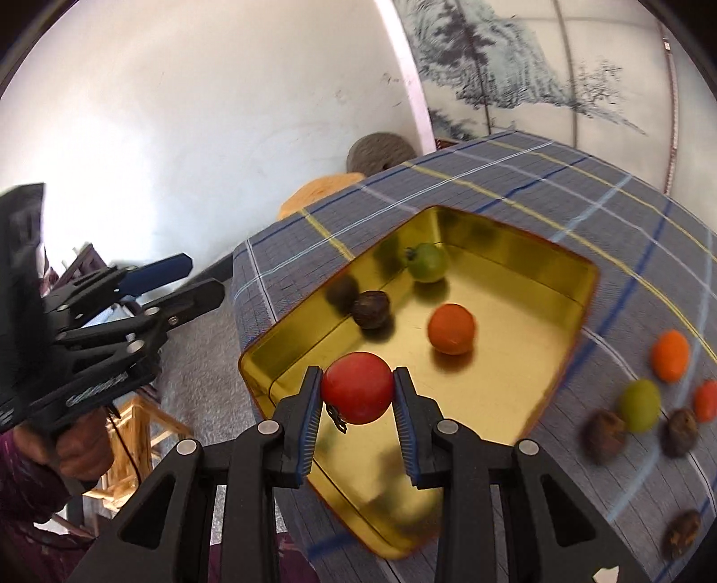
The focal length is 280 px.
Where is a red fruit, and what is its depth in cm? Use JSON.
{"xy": [357, 388], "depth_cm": 10.3}
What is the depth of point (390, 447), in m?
0.161
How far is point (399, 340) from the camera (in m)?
0.217
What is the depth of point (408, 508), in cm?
12.9
